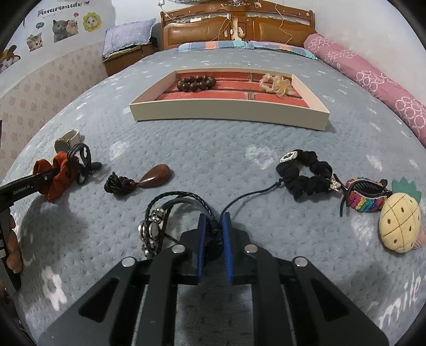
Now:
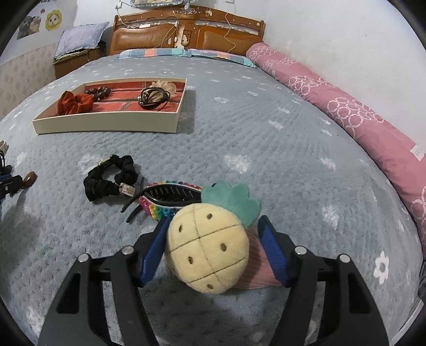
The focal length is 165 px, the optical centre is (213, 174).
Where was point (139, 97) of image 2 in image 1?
[265, 89]
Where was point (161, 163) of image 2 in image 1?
[333, 159]
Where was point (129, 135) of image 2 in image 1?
[284, 128]
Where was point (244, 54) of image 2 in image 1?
[302, 45]
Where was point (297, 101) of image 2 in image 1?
[373, 99]
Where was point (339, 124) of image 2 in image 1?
[406, 123]
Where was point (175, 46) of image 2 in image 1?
[232, 39]
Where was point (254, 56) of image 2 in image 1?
[313, 47]
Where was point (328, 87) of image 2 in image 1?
[393, 84]
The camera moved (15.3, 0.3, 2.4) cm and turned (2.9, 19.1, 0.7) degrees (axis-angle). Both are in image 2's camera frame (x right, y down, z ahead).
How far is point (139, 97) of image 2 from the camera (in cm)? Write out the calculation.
Same point in image 1: (265, 89)
Lens distortion: too large to triangulate
Depth ≈ 28.7 cm
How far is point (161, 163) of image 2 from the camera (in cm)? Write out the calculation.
Same point in image 1: (333, 159)
Lens distortion: too large to triangulate
Depth ≈ 19.1 cm
